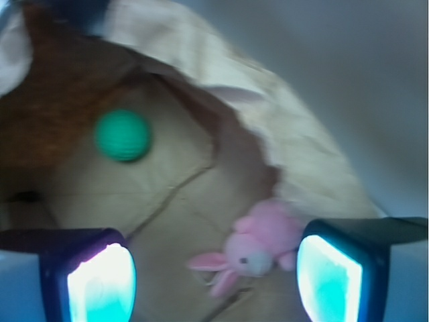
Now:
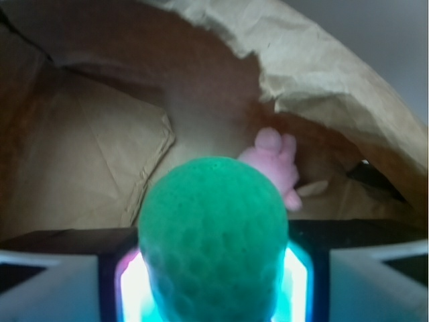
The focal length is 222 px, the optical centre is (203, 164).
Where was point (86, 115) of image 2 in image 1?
[151, 116]
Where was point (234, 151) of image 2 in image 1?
[259, 194]
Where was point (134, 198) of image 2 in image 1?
[160, 197]
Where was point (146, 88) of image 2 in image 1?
[207, 112]
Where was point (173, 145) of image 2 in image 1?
[210, 168]
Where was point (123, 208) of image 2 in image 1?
[148, 201]
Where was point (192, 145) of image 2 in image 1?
[225, 174]
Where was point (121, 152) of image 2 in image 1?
[166, 156]
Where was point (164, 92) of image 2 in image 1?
[220, 122]
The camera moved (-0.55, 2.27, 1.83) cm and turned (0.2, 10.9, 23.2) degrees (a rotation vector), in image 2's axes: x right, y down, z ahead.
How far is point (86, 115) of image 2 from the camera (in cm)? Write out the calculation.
Match in image 1: (151, 116)
Lens distortion: small
Corrected for the turn = (151, 116) rotated by (-0.2, -10.9, -23.2) degrees = (89, 148)
Shift in y = 148 - 115 = 33 px
Pixels from centre = 148 - 164 = -16 px
Depth = (focal length * move down - pixels from centre * move ahead) / shift = (222 * 2.27 - (-16) * 1.83) / 33 = (503.94 - (-29.28)) / 33 = 533.22 / 33 = 16.2 cm
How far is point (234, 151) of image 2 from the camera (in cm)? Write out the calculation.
Match in image 1: (259, 194)
Lens distortion: small
Corrected for the turn = (259, 194) rotated by (-0.2, -10.9, -23.2) degrees = (224, 178)
Shift in y = 178 - 151 = 27 px
Pixels from centre = 178 - 164 = 14 px
Depth = (focal length * move down - pixels from centre * move ahead) / shift = (222 * 2.27 - 14 * 1.83) / 27 = (503.94 - 25.62) / 27 = 478.32 / 27 = 17.7 cm
